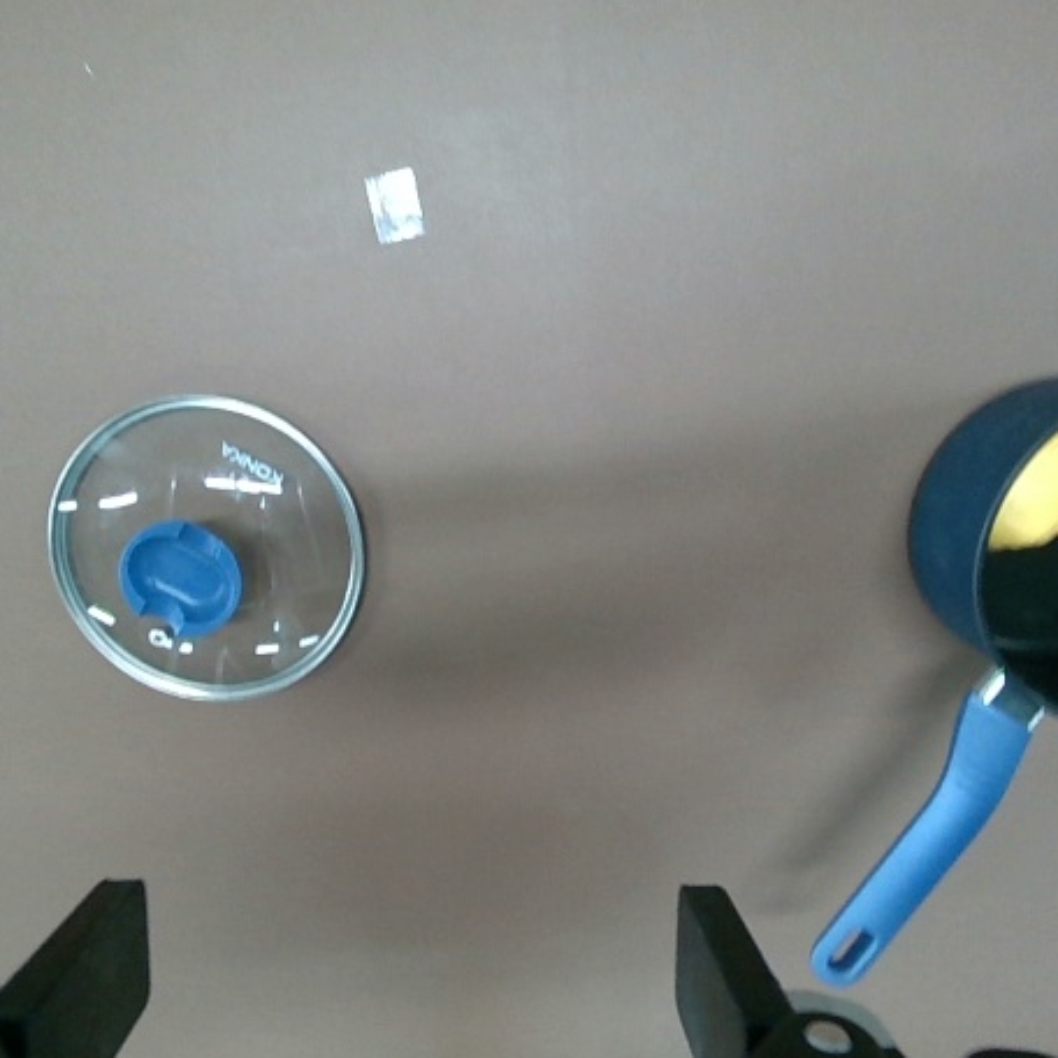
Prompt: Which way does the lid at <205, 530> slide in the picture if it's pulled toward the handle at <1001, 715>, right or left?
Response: Right

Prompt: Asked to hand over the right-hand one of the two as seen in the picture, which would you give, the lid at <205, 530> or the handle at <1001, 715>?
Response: The handle

